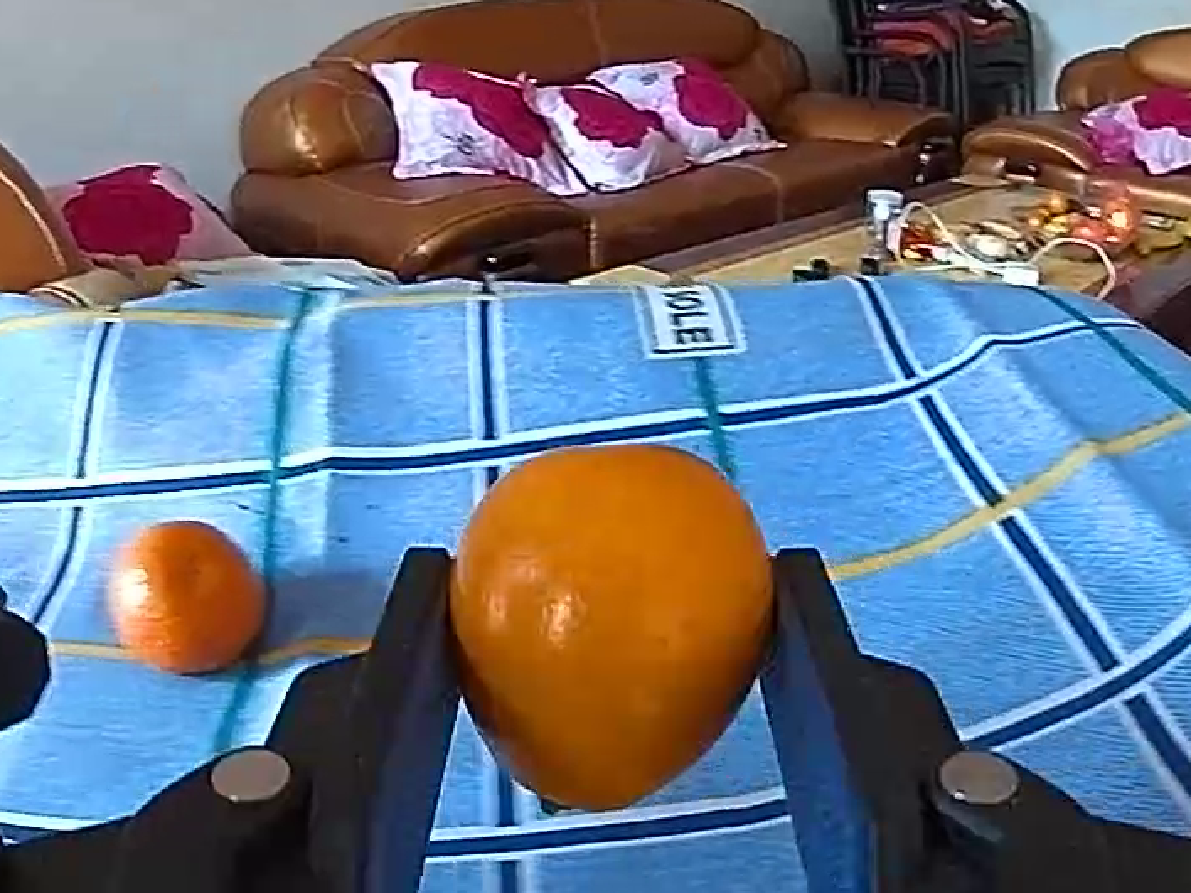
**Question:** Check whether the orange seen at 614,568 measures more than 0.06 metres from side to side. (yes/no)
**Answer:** no

